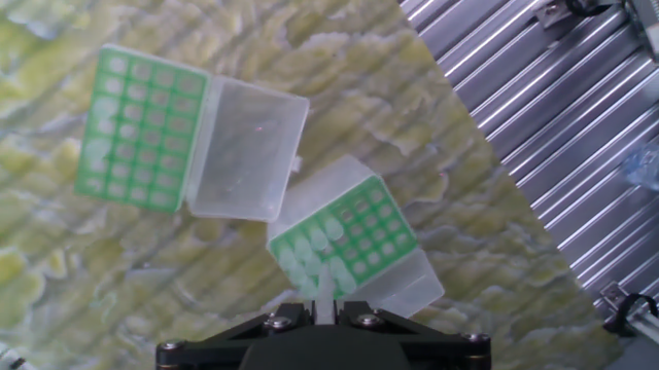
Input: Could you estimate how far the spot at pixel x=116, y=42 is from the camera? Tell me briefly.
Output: Seen from the camera, the spot at pixel x=116, y=42 lies at a depth of 48.9 centimeters.
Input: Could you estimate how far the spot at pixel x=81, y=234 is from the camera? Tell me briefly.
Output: Seen from the camera, the spot at pixel x=81, y=234 lies at a depth of 53.5 centimeters.
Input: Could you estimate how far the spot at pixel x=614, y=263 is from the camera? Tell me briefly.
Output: Seen from the camera, the spot at pixel x=614, y=263 lies at a depth of 68.2 centimeters.
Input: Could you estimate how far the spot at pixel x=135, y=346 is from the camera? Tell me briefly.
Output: Seen from the camera, the spot at pixel x=135, y=346 lies at a depth of 58.3 centimeters.
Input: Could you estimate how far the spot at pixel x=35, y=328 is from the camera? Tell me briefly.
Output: Seen from the camera, the spot at pixel x=35, y=328 lies at a depth of 55.4 centimeters.
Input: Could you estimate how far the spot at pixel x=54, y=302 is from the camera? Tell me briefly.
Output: Seen from the camera, the spot at pixel x=54, y=302 lies at a depth of 55.0 centimeters.
